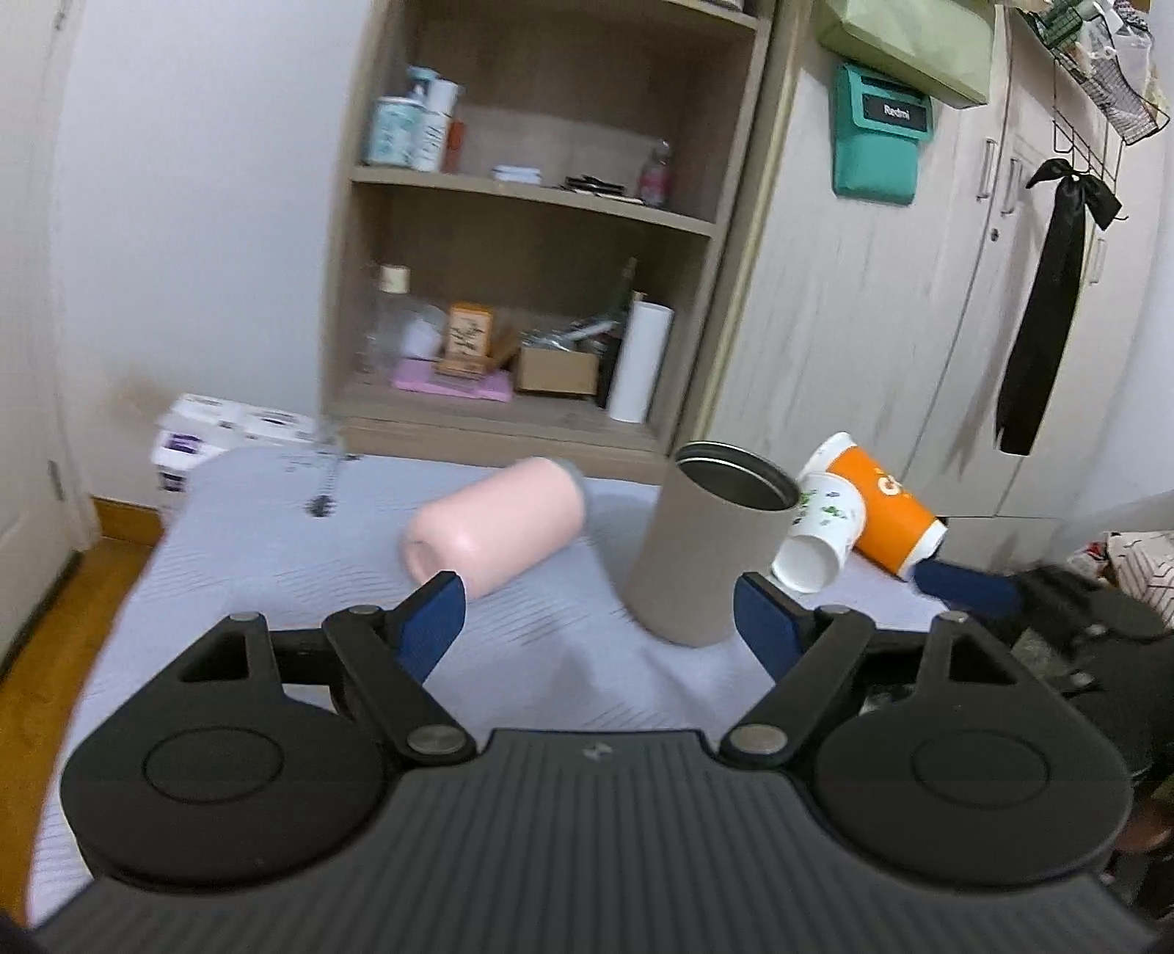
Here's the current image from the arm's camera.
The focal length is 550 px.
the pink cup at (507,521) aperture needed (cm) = 5.7
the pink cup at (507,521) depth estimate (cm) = 30.0
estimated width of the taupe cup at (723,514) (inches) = 2.7
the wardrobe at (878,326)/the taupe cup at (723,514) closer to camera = taupe cup
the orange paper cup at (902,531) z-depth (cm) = 40.3
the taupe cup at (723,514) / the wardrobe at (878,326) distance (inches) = 22.4
